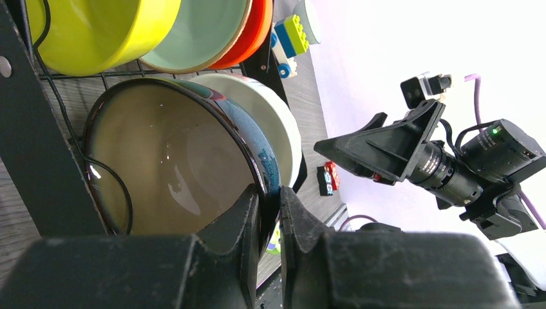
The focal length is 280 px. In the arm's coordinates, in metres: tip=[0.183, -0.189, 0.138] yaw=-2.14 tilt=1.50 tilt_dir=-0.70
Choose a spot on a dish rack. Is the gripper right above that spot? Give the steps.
Dish rack: at (35, 168)
Where the gripper would land: (151, 214)
Offset right in the picture ≈ -0.074 m
Offset up in the picture ≈ -0.003 m
Picture right, in the arm's axes = (cos(yaw), sin(yaw)) = (cos(-2.14), sin(-2.14)) = (-0.539, -0.842)
Picture up, in the arm's axes = (-sin(yaw), cos(yaw)) = (0.842, -0.539)
Move = offset right × picture right + offset up × picture up = -0.074 × (-0.539, -0.842) + (-0.003) × (0.842, -0.539) = (0.037, 0.064) m
Goal = tip + move = (0.183, -0.189) + (0.037, 0.064) = (0.220, -0.125) m
Distance to move = √(0.037² + 0.064²) = 0.074 m
Lined up (within 0.02 m)? 0.074 ≥ 0.02, so no
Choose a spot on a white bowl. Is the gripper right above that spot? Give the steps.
White bowl: at (258, 100)
Where the gripper would land: (151, 214)
Offset right in the picture ≈ -0.005 m (as if seen from straight overhead; perspective puts the point's pixel right of the landing spot)
Offset up in the picture ≈ 0.063 m
Picture right, in the arm's axes = (cos(yaw), sin(yaw)) = (cos(-2.14), sin(-2.14)) = (-0.539, -0.842)
Picture up, in the arm's axes = (-sin(yaw), cos(yaw)) = (0.842, -0.539)
Move = offset right × picture right + offset up × picture up = -0.005 × (-0.539, -0.842) + 0.063 × (0.842, -0.539) = (0.056, -0.030) m
Goal = tip + move = (0.183, -0.189) + (0.056, -0.030) = (0.239, -0.219) m
Distance to move = √(0.056² + (-0.030)²) = 0.064 m
Lined up (within 0.02 m)? 0.064 ≥ 0.02, so no
